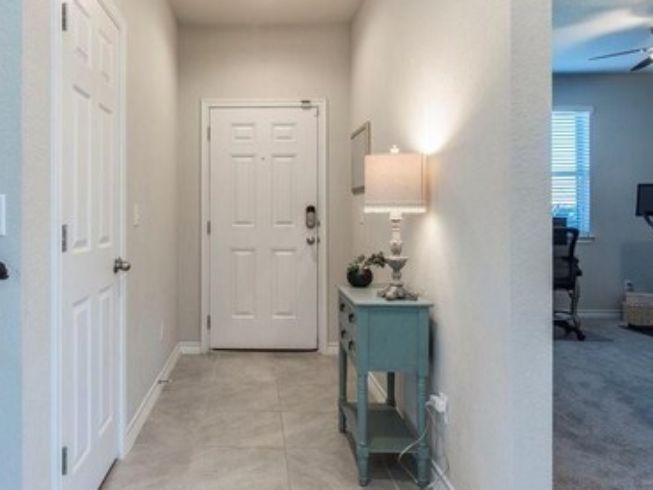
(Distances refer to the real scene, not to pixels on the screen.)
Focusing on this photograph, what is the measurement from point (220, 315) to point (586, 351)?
121 inches

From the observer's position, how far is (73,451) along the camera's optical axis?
1.69 meters

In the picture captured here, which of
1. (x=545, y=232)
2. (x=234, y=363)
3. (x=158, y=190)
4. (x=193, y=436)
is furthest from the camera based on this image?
(x=234, y=363)

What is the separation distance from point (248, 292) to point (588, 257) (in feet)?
13.1

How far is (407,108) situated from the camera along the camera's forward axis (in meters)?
2.65

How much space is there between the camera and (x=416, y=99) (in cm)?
252

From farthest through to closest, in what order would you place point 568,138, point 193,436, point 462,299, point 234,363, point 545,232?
point 568,138 > point 234,363 > point 193,436 > point 462,299 > point 545,232

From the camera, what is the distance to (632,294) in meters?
5.92

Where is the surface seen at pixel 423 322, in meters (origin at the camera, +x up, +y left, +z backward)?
(-0.32, -0.38, -2.28)

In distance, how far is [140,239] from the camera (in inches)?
106

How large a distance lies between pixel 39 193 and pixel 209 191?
2652 millimetres

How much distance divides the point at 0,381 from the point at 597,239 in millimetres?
6203

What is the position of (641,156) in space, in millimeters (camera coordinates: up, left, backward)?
(991, -3318, -6186)

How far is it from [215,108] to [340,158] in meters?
1.10

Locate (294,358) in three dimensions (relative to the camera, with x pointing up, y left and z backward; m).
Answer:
(-0.88, 0.28, -4.05)

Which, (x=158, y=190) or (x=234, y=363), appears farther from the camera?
(x=234, y=363)

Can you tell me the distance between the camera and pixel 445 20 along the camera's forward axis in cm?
214

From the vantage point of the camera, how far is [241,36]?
3958 millimetres

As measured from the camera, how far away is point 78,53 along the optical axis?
5.48 feet

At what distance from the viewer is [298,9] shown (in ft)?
12.3

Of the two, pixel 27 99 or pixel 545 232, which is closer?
pixel 27 99

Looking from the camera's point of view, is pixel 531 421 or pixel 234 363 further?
pixel 234 363

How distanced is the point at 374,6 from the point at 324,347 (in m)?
2.56
